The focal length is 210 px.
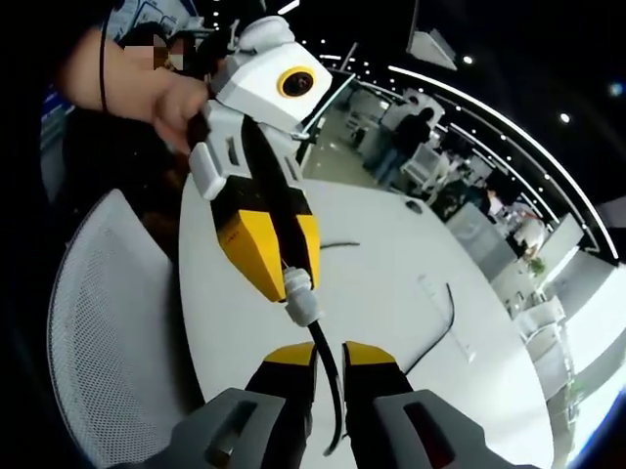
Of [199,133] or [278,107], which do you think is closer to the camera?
[199,133]

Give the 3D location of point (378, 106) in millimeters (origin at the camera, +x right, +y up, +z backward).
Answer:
(1246, 3108, -3820)

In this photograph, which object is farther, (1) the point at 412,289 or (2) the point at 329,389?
(1) the point at 412,289

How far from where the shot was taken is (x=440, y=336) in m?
0.426

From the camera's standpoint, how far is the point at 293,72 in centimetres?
10.2

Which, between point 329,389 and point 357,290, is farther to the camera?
point 357,290

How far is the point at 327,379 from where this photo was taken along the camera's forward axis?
0.270m

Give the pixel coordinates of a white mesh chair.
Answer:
[109, 333]

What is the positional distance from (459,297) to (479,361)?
243 millimetres

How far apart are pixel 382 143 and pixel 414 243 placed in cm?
319.4

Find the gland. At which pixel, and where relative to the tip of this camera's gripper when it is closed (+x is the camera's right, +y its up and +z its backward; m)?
(298, 294), offset (-0.017, 0.034, 0.015)

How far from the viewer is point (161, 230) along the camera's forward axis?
503 mm

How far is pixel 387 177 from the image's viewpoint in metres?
3.127

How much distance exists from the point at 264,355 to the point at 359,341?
0.172 metres

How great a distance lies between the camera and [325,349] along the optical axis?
10.7cm

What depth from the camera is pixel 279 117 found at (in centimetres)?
13.6

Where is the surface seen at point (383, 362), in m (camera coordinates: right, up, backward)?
(0.027, -0.052, -0.077)

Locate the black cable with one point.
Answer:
[323,350]

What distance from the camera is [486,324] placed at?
21.73 inches

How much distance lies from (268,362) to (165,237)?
0.621 meters
